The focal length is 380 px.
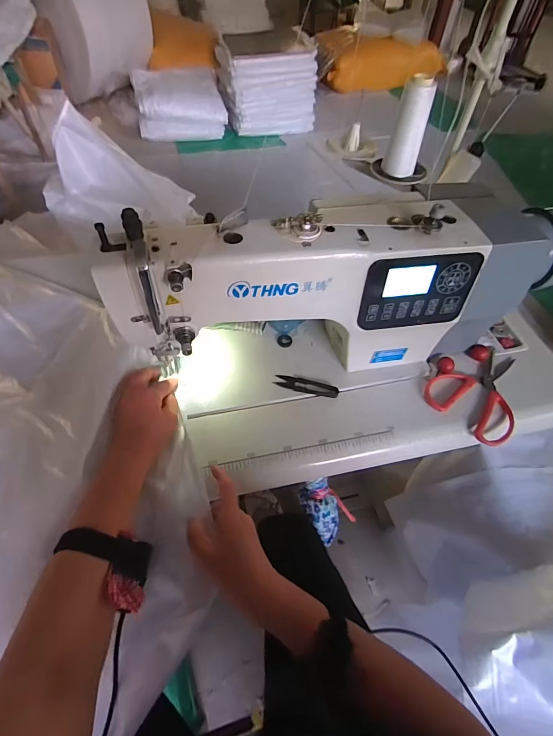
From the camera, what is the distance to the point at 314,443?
0.532 metres

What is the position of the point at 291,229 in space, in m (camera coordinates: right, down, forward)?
(0.018, -0.163, 0.441)

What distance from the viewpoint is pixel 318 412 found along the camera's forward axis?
557 mm

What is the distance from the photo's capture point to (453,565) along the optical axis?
0.835 m

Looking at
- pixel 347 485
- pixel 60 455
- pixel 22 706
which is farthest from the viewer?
pixel 347 485

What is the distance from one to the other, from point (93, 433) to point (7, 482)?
0.342 feet

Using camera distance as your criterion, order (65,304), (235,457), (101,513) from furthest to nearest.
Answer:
(65,304) → (235,457) → (101,513)

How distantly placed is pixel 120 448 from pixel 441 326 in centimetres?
49.5

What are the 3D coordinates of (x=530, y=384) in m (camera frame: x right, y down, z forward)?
(0.475, 0.031, 0.701)

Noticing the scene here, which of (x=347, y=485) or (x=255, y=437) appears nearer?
(x=255, y=437)

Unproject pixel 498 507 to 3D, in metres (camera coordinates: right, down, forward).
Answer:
(0.428, 0.268, 0.723)

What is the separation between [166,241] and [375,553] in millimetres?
1091

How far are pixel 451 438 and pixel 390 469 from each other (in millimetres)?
683

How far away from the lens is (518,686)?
21.73 inches

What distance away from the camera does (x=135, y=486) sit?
0.436 metres

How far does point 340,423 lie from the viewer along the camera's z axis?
1.809 ft

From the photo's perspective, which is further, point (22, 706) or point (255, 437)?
point (255, 437)

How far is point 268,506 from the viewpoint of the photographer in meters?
1.110

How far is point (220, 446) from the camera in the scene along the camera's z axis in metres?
0.515

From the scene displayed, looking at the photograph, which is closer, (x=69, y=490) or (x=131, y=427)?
(x=69, y=490)

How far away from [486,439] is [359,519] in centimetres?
74.9

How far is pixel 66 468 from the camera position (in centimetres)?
43.3

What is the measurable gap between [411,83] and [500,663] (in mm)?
995
